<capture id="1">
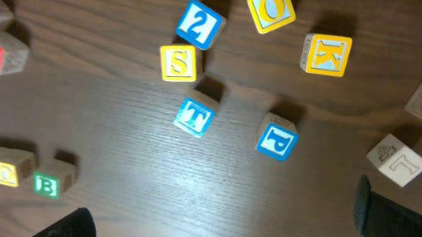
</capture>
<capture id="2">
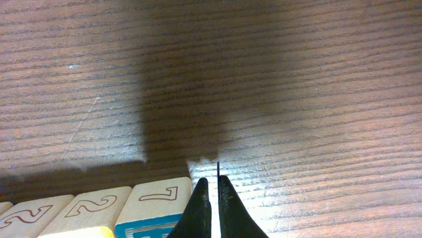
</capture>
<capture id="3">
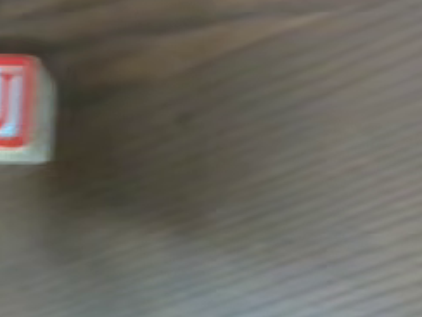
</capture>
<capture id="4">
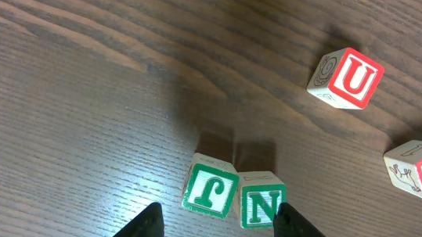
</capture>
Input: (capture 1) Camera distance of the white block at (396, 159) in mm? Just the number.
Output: 226
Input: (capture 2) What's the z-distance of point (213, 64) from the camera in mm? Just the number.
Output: 102
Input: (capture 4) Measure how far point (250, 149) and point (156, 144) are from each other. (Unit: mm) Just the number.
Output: 68
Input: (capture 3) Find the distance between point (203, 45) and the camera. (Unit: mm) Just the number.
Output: 210
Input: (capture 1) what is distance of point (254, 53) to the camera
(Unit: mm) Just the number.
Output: 243
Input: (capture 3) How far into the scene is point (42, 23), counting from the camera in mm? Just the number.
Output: 206
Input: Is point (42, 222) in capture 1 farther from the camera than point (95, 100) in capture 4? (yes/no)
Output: Yes.
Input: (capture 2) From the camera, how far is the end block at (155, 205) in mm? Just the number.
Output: 87
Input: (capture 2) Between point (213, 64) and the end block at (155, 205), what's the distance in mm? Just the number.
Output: 67
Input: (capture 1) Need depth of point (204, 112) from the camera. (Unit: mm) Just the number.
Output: 236
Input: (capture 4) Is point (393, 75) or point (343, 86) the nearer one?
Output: point (343, 86)
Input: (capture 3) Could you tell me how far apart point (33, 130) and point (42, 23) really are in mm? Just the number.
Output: 53
